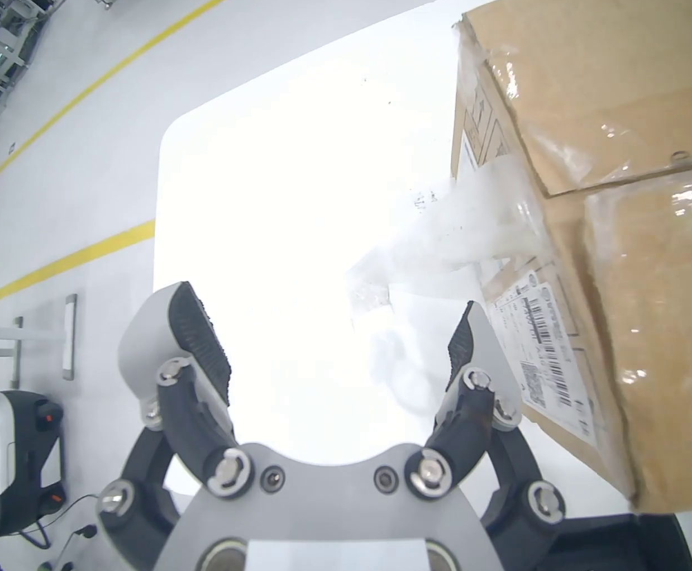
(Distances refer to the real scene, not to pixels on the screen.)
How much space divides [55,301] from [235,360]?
6.442 feet

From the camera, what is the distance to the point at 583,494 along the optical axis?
0.690 feet

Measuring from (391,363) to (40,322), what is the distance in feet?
7.479

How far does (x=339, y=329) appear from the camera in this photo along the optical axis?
11.77 inches

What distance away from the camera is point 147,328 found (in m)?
0.078

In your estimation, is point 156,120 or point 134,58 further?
point 134,58

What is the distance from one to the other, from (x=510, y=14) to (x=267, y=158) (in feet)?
1.021

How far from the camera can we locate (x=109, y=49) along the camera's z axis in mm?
1816

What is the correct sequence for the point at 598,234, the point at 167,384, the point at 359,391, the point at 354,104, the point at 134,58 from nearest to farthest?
the point at 167,384 < the point at 598,234 < the point at 359,391 < the point at 354,104 < the point at 134,58

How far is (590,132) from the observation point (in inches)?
4.25

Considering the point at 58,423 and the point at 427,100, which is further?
the point at 58,423

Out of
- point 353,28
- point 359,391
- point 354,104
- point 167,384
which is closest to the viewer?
point 167,384

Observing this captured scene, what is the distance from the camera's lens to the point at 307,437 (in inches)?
11.33

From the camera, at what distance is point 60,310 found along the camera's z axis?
4.611 ft

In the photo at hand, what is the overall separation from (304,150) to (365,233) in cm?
15.0

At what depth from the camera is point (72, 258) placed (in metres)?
1.457

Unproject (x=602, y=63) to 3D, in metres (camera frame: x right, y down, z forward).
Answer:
(0.118, -0.101, 0.113)

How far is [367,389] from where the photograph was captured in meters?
0.279

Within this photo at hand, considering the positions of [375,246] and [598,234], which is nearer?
[598,234]

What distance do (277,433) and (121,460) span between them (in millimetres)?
1394

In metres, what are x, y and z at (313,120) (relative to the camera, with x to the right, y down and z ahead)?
(-0.044, -0.222, 0.357)

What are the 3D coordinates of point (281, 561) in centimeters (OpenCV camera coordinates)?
(-1.1, 4.9, 4.3)

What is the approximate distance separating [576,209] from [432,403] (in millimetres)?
213
